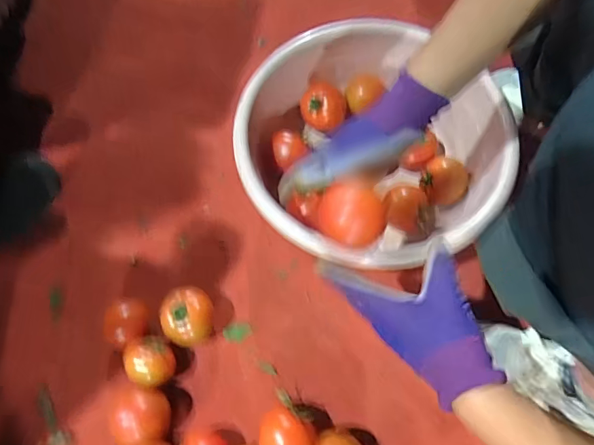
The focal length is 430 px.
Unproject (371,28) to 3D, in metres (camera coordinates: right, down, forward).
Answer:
(0.110, -0.287, 0.638)

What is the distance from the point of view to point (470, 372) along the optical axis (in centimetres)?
31.3

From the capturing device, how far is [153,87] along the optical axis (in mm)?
758

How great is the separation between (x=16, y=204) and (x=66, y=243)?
0.322ft

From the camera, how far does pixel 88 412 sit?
1.844 ft

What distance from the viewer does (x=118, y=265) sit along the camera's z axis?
0.64 meters

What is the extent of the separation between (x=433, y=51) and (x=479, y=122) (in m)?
0.41

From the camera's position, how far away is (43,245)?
2.166 ft

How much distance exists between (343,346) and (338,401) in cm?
7.0

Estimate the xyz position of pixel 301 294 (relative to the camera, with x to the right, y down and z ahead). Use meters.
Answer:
(0.005, 0.103, 0.611)

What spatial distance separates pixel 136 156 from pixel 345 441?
53.0 cm

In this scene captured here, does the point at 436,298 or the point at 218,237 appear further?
the point at 218,237

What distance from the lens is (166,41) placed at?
904 mm

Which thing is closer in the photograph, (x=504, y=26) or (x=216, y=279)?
(x=504, y=26)

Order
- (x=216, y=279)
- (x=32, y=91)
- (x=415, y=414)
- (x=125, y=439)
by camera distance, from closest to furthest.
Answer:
1. (x=125, y=439)
2. (x=415, y=414)
3. (x=216, y=279)
4. (x=32, y=91)

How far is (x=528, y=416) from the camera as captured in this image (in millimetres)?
308

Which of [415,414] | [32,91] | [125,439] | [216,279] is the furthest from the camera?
[32,91]

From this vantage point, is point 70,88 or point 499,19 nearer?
point 499,19

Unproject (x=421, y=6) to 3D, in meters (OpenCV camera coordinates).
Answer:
(0.268, -0.469, 0.939)

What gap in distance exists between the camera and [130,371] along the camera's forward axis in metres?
0.54

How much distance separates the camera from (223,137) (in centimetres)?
69.3

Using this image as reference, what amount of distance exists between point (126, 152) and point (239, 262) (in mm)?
273

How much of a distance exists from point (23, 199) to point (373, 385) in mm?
586
